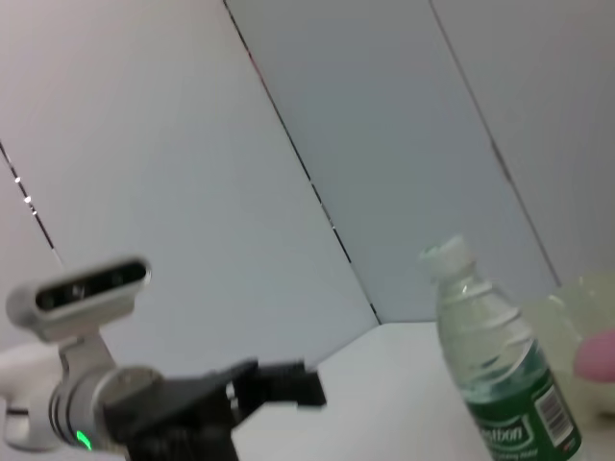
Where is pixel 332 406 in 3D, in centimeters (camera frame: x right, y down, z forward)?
(2.4, 21.9, 73.1)

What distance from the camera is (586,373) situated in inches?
16.32

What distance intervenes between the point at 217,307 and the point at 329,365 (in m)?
0.196

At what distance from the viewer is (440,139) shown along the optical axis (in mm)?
694

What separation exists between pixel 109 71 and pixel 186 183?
0.198 meters

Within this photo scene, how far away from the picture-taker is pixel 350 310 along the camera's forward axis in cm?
98.3

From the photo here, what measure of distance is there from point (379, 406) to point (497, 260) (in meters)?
0.224

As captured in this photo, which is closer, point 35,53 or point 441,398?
point 441,398

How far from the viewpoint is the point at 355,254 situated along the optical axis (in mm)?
965

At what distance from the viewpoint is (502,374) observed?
36.2 centimetres

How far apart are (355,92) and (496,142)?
22.9 cm

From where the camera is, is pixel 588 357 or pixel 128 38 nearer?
pixel 588 357

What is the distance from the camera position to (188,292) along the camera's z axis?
88.3cm

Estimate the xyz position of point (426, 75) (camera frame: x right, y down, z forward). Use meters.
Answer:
(0.128, -0.179, 0.668)

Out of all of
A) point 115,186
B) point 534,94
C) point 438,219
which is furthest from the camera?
point 115,186

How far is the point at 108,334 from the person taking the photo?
835 mm

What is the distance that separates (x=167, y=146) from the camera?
2.929 ft

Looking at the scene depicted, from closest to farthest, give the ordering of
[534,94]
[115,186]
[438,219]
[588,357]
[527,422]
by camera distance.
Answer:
[527,422], [588,357], [534,94], [438,219], [115,186]

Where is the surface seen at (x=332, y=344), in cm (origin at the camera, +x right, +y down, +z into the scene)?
(3.0, 18.7, 96.5)

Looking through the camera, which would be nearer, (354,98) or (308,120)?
(354,98)

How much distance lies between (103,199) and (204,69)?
261mm

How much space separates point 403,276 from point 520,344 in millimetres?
515

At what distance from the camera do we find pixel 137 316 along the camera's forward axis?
85.2 cm
